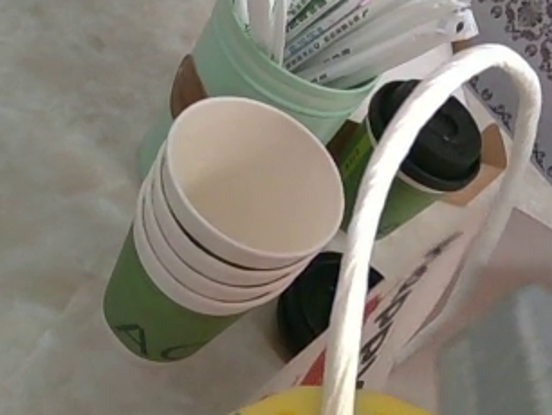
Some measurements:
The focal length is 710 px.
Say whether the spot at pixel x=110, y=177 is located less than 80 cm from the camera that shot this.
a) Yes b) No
a)
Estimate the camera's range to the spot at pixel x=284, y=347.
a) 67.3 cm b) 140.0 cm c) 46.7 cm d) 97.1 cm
c)
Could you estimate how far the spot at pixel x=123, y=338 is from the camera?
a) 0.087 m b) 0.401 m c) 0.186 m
b)
